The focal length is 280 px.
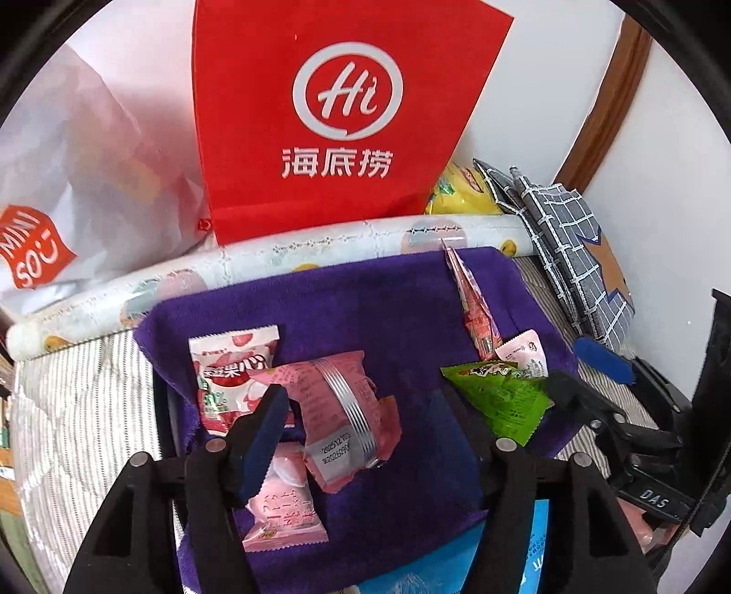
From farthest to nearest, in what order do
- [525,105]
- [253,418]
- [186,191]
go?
[525,105] > [186,191] > [253,418]

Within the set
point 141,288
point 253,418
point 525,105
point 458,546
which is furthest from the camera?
point 525,105

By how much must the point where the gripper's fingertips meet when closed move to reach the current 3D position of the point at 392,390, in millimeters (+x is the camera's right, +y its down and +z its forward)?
(24, 19, 71)

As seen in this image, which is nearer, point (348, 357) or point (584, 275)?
point (348, 357)

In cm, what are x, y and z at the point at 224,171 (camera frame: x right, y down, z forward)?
(-10.7, -11.4, 18.0)

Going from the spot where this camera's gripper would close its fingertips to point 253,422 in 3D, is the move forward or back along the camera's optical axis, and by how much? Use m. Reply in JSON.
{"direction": "back", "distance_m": 0.044}

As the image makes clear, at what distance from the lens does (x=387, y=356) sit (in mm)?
216

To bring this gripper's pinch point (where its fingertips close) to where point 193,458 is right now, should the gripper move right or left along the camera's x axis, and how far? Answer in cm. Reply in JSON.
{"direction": "left", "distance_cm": 4.9}

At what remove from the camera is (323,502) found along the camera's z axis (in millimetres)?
149

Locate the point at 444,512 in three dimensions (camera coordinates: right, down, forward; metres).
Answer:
(0.058, 0.135, 0.155)

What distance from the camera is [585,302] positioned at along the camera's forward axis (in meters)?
0.261

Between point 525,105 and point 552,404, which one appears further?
point 525,105

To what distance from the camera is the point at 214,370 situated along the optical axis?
0.163 meters

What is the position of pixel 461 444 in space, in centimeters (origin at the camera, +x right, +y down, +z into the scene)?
(3.2, 4.0, 7.9)

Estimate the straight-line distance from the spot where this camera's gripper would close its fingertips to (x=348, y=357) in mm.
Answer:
38

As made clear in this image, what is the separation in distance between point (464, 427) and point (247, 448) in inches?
2.71

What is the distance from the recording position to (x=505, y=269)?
26.9cm

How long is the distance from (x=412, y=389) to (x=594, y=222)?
0.496 metres

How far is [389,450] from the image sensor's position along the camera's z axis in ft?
0.468

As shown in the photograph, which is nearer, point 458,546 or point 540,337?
point 458,546

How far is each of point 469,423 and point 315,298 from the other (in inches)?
6.30

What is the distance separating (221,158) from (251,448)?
200mm

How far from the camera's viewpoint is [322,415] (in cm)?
13.6

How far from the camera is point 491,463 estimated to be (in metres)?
0.068

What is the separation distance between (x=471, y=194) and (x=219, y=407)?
0.361m

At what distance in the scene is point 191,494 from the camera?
0.052 metres

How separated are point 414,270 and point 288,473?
19.0cm
